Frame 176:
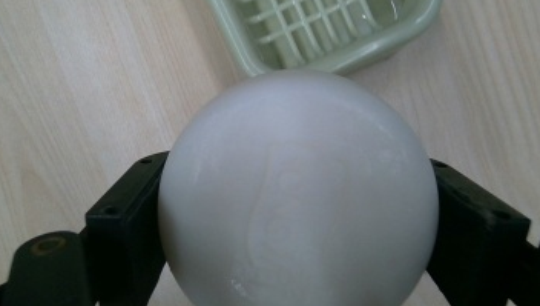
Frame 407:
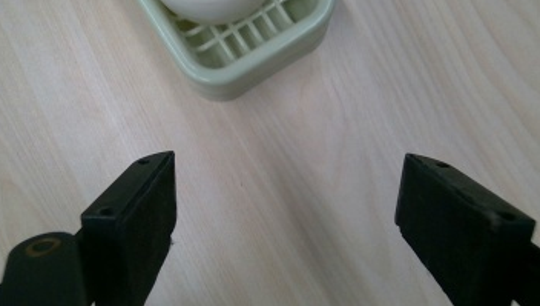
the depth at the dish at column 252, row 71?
The dish at column 252, row 71 appears at a camera distance of 0.160 m.
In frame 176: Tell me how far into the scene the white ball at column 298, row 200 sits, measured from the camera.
The picture puts the white ball at column 298, row 200 at a depth of 0.065 m.
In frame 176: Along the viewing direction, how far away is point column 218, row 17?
Seen from the camera, point column 218, row 17 lies at a depth of 0.127 m.
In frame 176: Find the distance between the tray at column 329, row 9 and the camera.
The picture puts the tray at column 329, row 9 at a depth of 0.148 m.
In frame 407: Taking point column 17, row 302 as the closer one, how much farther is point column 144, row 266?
The difference in camera distance, point column 144, row 266 minus point column 17, row 302, is 0.026 m.
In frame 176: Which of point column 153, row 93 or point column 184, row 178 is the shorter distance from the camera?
Between point column 153, row 93 and point column 184, row 178, the one closer to the camera is point column 184, row 178.
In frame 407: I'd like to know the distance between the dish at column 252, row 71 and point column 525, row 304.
The estimated distance from point column 525, row 304 to the dish at column 252, row 71 is 0.129 m.
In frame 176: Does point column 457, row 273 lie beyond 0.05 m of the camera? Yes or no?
yes
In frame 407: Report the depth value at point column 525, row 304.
Point column 525, row 304 appears at a camera distance of 0.067 m.
